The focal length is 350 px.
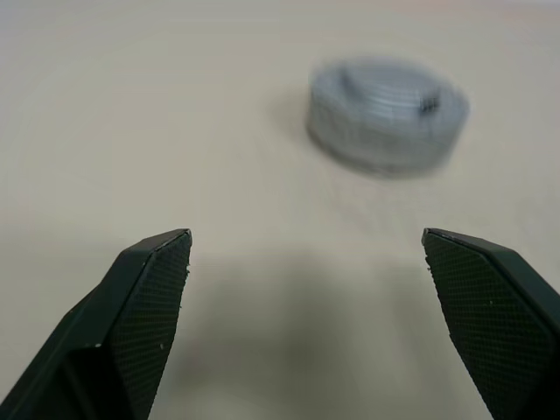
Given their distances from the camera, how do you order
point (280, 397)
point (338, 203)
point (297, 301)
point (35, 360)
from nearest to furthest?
point (35, 360) < point (280, 397) < point (297, 301) < point (338, 203)

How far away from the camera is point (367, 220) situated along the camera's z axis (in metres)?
0.147

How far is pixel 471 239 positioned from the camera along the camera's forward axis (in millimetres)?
84

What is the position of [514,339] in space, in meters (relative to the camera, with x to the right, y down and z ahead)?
(0.044, 0.024, 0.063)

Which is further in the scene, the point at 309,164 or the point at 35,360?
the point at 309,164

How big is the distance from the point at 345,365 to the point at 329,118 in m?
0.110

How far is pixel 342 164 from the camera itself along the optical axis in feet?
0.571

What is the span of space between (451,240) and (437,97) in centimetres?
10.4

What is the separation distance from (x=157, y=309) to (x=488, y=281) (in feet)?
0.228

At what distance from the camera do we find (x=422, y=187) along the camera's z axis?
0.534 ft

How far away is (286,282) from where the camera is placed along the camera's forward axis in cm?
11.6

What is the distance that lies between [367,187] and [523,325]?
0.107 metres

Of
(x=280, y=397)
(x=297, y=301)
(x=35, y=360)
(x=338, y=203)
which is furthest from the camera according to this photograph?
(x=338, y=203)

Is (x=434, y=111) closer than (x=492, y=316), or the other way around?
(x=492, y=316)

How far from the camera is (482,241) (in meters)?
0.082

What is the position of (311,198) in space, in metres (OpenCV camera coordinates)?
(0.014, -0.007, 0.157)

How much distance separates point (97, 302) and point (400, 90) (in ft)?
0.515

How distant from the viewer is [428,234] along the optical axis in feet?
0.327

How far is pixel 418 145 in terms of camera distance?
15.4cm

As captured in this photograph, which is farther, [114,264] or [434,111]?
[434,111]

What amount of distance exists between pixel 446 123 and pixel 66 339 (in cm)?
16.0

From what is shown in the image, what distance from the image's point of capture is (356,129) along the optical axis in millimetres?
156

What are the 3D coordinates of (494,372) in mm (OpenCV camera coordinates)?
(44, 32, 69)
